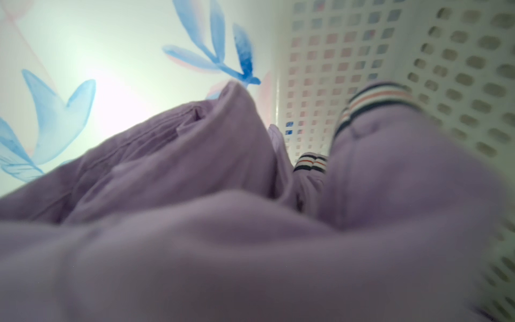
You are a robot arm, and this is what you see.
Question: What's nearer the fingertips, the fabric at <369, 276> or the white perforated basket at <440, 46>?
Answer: The fabric is the closer one.

